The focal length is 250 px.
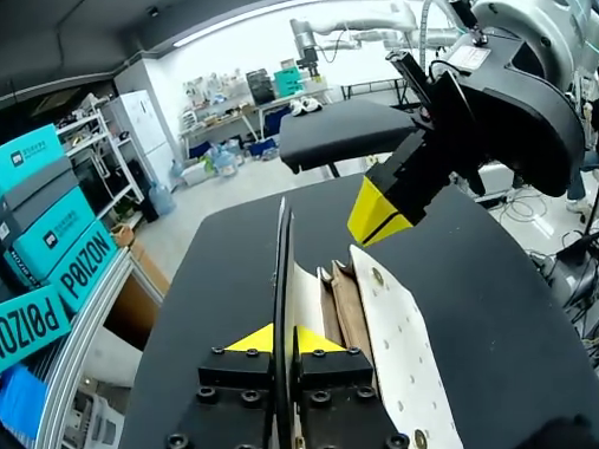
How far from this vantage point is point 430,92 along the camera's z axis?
0.386 feet

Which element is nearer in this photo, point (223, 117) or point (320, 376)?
point (320, 376)

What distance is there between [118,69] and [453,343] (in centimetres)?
533.2

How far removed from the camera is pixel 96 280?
636mm

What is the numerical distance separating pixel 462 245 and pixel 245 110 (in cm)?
429.7

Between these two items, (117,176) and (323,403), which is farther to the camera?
(117,176)

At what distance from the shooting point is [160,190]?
3058 mm

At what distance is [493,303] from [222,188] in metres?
3.32

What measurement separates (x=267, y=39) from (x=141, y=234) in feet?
12.84

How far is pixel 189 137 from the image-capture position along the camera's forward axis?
417.2 centimetres

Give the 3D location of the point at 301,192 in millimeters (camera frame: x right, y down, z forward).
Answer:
(7, -92, 703)

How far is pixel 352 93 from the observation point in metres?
3.97

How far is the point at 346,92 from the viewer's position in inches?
155.54

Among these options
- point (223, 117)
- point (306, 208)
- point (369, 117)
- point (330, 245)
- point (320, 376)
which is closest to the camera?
point (320, 376)

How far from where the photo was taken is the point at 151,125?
3382 millimetres

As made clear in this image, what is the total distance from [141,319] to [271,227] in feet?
2.88

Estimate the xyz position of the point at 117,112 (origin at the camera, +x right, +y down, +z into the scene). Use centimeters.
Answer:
(-261.6, -169.8, 267.6)

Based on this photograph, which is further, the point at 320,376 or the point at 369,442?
the point at 320,376

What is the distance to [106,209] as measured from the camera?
2.43 m

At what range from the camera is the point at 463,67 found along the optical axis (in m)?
0.11

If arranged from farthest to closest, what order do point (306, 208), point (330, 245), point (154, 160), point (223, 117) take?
point (223, 117)
point (154, 160)
point (306, 208)
point (330, 245)

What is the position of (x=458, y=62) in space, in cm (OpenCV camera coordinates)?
(10.8, -11.0, 11.6)

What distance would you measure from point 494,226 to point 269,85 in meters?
4.31
